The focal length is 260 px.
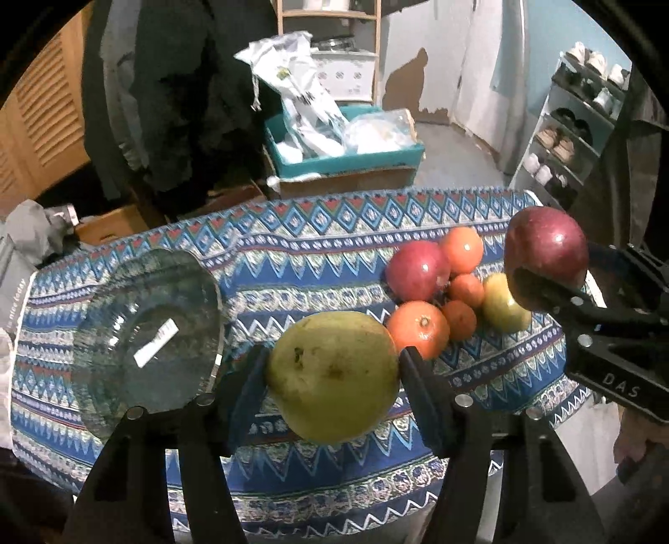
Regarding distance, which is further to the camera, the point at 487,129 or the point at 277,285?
the point at 487,129

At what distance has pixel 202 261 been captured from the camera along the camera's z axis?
1.017 feet

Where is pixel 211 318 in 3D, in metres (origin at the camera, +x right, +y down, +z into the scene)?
(-0.137, 0.041, 0.265)

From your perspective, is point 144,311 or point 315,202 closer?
point 144,311

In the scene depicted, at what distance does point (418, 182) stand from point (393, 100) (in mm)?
809

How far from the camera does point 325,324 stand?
0.345 feet

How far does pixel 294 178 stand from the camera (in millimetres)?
492

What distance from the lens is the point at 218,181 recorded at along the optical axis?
0.774 meters

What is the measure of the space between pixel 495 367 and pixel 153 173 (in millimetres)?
716

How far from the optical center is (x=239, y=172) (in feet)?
2.467

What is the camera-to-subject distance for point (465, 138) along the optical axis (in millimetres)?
1440

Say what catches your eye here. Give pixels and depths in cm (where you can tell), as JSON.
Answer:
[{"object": "shoe rack", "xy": [576, 125]}, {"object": "patterned tablecloth", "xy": [292, 268], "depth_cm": 29.4}, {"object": "yellow-green fruit", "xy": [501, 309], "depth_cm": 25.1}, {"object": "dark red apple", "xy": [546, 250], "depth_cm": 10.7}, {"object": "yellow-green pear", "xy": [332, 376], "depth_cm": 9.0}, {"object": "teal box", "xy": [343, 161], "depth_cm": 49.5}]

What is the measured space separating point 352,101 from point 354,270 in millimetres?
644

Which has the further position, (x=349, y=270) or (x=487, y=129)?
(x=487, y=129)

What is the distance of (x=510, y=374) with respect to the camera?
0.772 ft

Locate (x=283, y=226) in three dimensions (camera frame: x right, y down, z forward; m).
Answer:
(-0.065, -0.073, 0.331)

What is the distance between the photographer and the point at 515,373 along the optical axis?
235mm

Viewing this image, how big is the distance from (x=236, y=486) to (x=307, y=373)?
183 millimetres
